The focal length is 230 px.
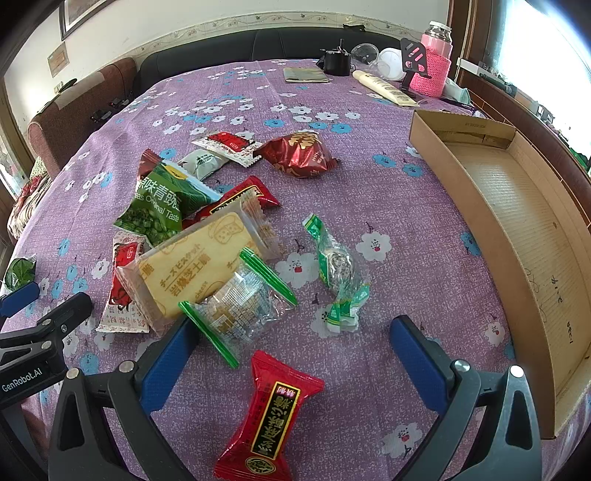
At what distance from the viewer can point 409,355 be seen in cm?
8.5

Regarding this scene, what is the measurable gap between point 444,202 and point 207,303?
0.642 feet

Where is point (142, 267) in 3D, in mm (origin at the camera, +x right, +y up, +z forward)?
(-81, -9, 101)

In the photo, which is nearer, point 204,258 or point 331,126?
point 204,258

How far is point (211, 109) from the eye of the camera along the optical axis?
259mm

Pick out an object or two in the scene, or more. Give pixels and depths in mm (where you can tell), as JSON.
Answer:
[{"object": "pink bottle", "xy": [433, 62]}, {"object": "cream tube", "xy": [384, 88], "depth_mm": 293}, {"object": "booklet", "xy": [305, 75], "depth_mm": 346}, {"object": "cheese biscuit pack", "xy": [191, 267], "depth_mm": 111}, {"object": "clear green-edged packet", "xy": [236, 303]}, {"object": "green pea bag", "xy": [161, 207], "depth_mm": 111}]

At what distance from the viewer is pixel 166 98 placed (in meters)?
0.331

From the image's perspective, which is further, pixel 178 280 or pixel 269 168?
pixel 269 168

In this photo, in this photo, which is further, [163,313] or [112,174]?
[112,174]

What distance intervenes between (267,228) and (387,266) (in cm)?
7.7

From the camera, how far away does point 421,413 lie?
0.269 feet

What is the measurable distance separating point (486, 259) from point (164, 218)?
219mm

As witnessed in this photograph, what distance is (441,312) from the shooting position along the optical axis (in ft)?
0.372

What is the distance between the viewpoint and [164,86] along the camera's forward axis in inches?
15.57

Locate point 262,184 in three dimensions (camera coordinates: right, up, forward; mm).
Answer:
(-23, 48, 159)

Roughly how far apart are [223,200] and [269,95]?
0.248 m

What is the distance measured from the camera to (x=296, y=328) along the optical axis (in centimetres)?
11.3

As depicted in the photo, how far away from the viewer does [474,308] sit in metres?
0.112
